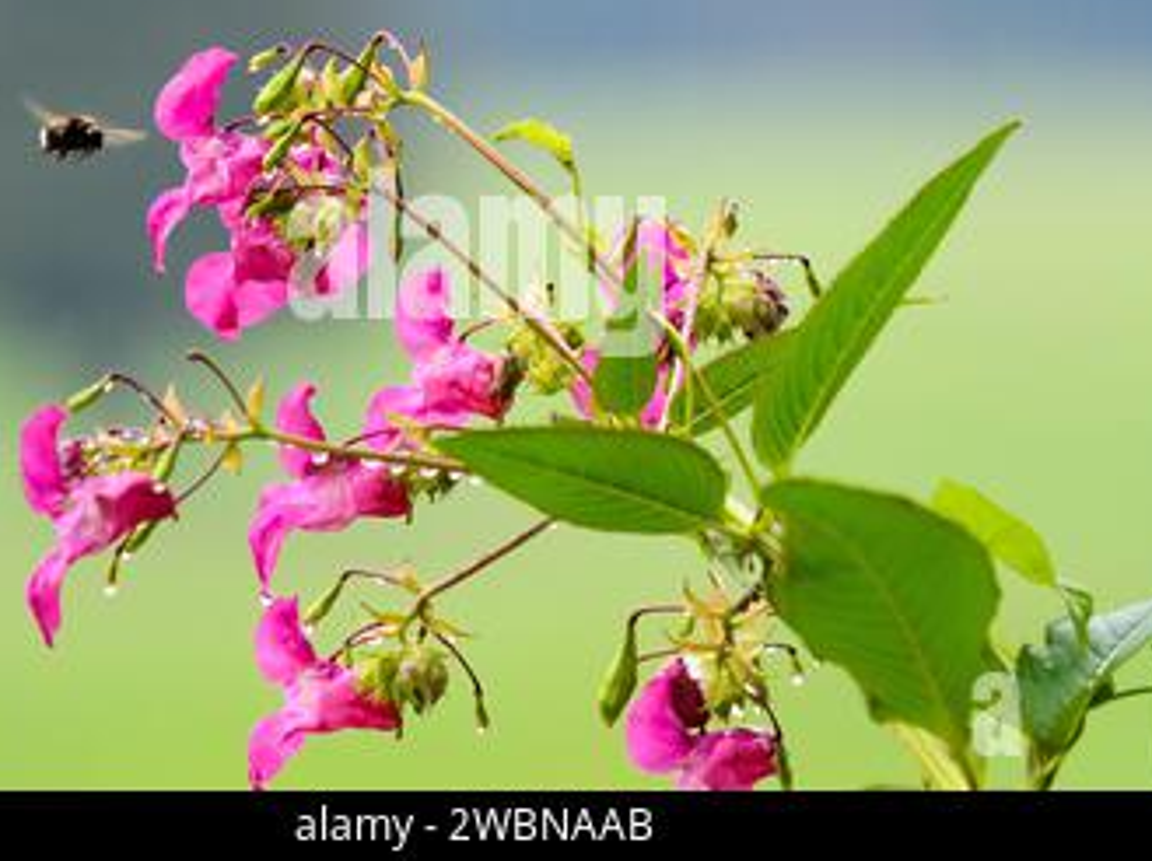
### Distance, the green seed pod at pixel (621, 680) to the pink flower at pixel (232, 197)?
~10.6 cm

### Tell me if the pink flower at pixel (232, 197) would slide into a 6 cm opening without touching the sides.
yep

### Give an estimate of the overall length of the green seed pod at pixel (621, 680).
~1.5 cm

